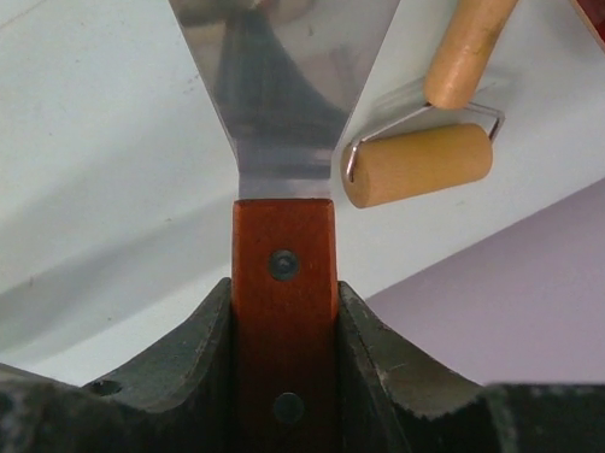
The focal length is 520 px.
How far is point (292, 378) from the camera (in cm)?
10.6
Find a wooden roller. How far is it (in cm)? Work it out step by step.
Location: (420, 163)
Endpoints: (410, 134), (424, 193)
Apparent size = sqrt((424 - 410)**2 + (193 - 134)**2) = 61 px
Actual size ~ 3.9 cm
Distance = focal length * actual size / apparent size = 520 * 3.9 / 61 = 33.2 cm
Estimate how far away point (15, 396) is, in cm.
3.2
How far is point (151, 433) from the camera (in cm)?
5.2
